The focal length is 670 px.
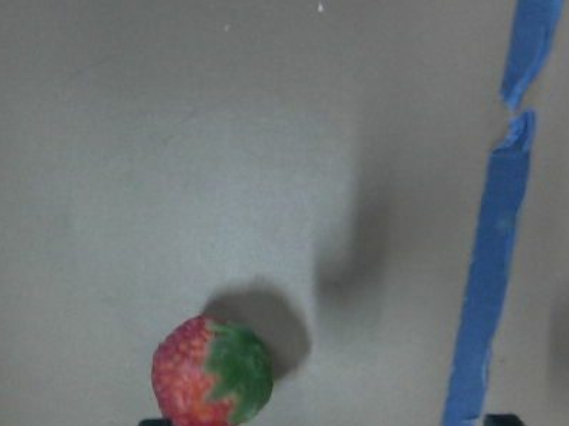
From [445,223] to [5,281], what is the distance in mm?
141

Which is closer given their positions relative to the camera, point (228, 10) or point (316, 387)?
point (228, 10)

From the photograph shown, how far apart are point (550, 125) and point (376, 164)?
0.138ft

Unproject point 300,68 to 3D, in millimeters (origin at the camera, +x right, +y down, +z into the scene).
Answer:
(4, -37, 170)

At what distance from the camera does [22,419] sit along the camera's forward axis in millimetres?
230

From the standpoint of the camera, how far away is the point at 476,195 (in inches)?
6.54

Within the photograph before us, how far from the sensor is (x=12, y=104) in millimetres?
198

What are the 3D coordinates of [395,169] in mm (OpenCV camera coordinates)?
(28, -11, 170)

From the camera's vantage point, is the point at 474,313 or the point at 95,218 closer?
the point at 474,313

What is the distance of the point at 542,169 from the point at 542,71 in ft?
0.08

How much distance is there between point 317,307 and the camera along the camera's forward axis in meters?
0.19

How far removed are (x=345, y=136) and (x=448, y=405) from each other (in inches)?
3.10

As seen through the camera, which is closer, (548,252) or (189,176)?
(548,252)

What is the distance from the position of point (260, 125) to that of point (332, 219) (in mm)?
31

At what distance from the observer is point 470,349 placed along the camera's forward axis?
177mm

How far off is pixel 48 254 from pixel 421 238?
115mm

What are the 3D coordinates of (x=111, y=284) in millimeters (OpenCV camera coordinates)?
(-53, 22, 205)

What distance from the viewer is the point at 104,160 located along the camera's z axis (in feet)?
0.64

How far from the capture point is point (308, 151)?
6.91 inches

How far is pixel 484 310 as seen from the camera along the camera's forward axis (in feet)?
0.57

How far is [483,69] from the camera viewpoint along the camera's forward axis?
158 mm
